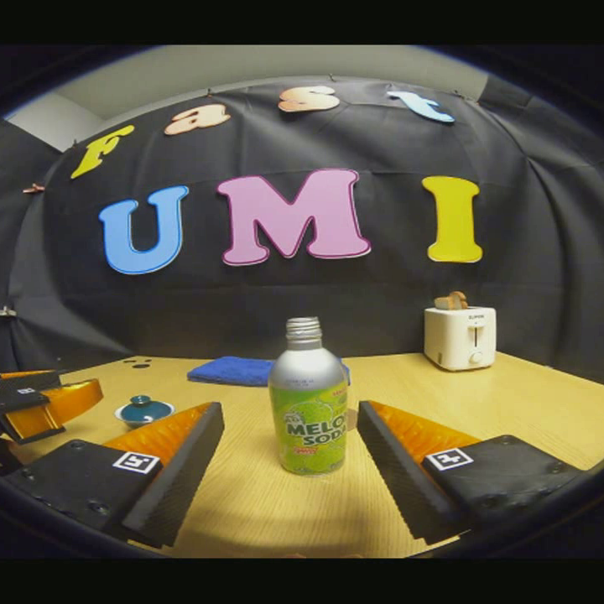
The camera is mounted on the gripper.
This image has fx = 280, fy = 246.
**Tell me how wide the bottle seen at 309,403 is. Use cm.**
My estimate is 6.3 centimetres.

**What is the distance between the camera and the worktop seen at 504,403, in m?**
Roughly 0.305 metres.

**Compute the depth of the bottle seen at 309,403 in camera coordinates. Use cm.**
20.0 centimetres.

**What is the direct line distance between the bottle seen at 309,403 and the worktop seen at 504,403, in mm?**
Approximately 349 millimetres.

